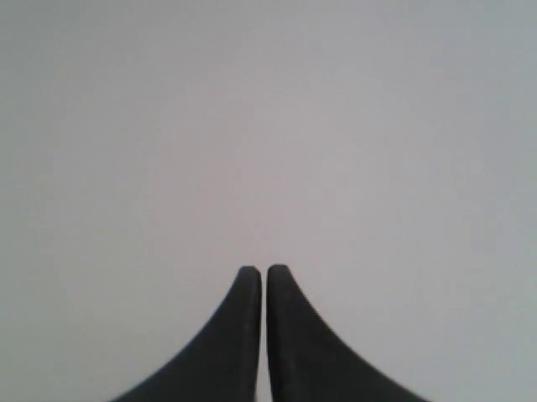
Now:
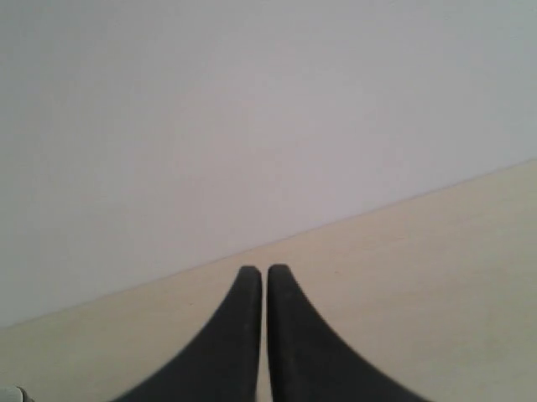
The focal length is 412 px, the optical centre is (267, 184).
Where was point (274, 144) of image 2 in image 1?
hidden
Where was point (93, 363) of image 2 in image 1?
out of view
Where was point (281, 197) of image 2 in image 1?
hidden
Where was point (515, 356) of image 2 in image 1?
out of view
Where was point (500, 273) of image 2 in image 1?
out of view
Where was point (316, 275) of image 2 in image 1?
out of view
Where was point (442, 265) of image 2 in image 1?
out of view
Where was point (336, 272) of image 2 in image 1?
out of view
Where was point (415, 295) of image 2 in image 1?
out of view
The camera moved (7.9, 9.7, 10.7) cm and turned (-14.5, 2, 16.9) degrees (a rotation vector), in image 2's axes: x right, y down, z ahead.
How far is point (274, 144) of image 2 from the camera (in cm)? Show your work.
Same point in image 1: hidden, so can't triangulate
Depth ~ 66.1 cm
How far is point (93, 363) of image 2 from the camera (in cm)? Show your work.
Same point in image 1: out of view, so can't triangulate
Depth ~ 57.9 cm
